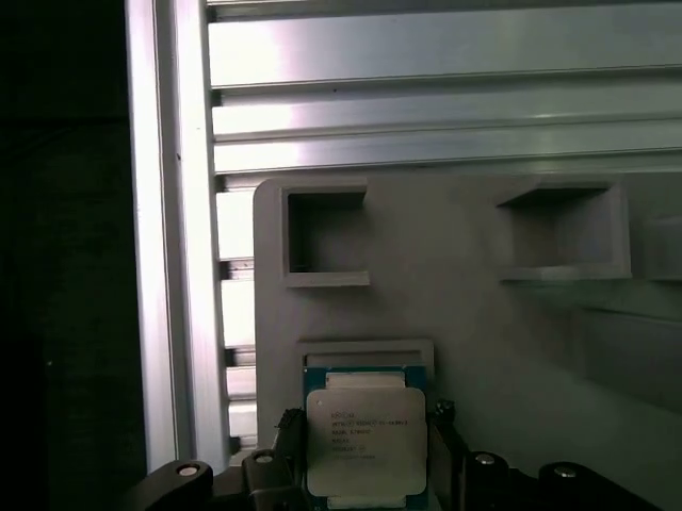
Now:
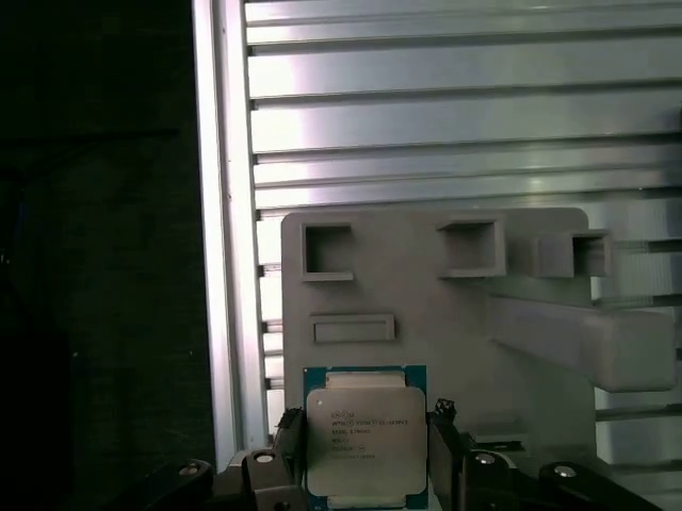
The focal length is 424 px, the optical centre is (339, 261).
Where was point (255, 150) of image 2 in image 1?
[214, 84]
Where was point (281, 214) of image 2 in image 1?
[254, 182]
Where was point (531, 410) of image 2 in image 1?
[644, 488]
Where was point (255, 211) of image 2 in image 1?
[214, 177]
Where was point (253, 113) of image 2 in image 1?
[211, 27]
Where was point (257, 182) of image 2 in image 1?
[217, 133]
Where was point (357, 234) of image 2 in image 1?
[373, 213]
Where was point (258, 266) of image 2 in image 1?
[219, 262]
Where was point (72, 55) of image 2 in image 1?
[45, 32]
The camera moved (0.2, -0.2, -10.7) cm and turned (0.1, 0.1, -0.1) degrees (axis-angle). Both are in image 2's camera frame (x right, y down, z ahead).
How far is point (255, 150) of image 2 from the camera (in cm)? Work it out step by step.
In image 1: (214, 84)
Lens distortion: small
With the camera's turn undone = (214, 84) rotated by (-0.1, -0.1, 0.1) degrees = (214, 85)
Parallax in y = 85 - 150 = -65 px
Pixels from centre = 85 - 261 = -176 px
Depth = (focal length * move down - pixels from centre * move ahead) / parallax = (424 * (-0.2) - (-176) * (-10.7)) / (-65) = (-84.8 - 1883.2) / (-65) = -1968 / (-65) = 30.3 cm
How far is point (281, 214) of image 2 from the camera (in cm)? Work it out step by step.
In image 1: (254, 182)
Lens distortion: small
With the camera's turn undone = (254, 182) rotated by (-0.1, -0.1, 0.1) degrees = (253, 183)
Parallax in y = 183 - 214 = -31 px
Pixels from centre = 183 - 261 = -78 px
Depth = (focal length * move down - pixels from centre * move ahead) / parallax = (424 * (-0.2) - (-78) * (-10.7)) / (-31) = (-84.8 - 834.6) / (-31) = -919.4 / (-31) = 29.7 cm
